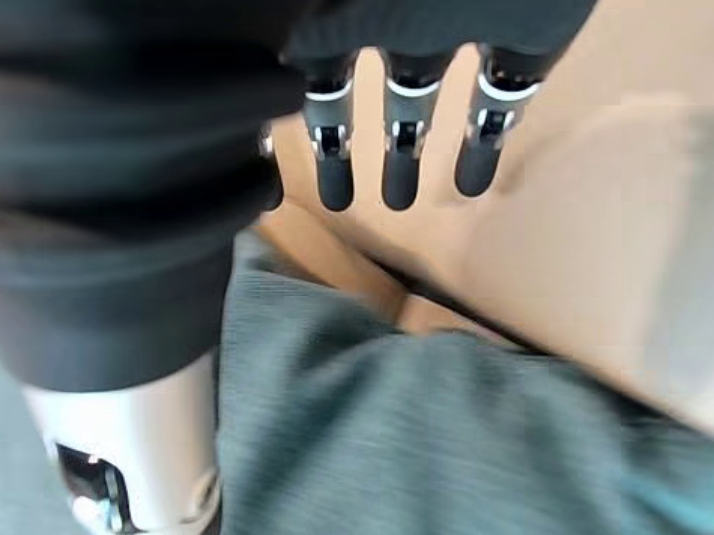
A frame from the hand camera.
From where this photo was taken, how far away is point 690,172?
I'd say 17.5 cm.
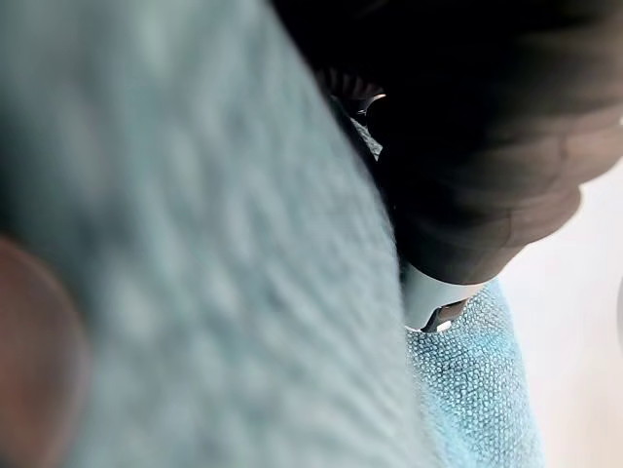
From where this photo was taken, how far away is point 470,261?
I'd say 6.9 cm.
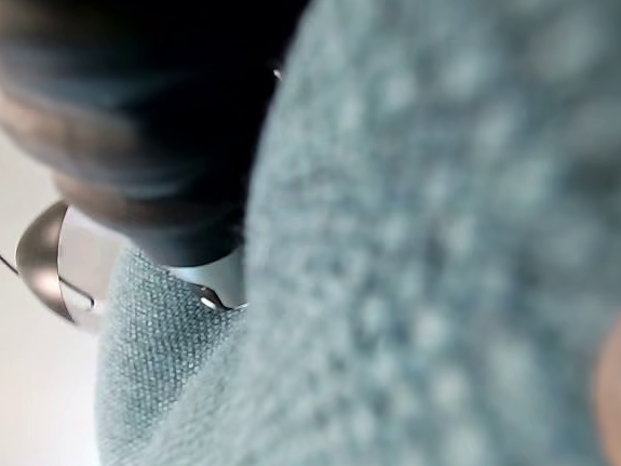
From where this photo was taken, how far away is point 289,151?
I'd say 5.9 cm.
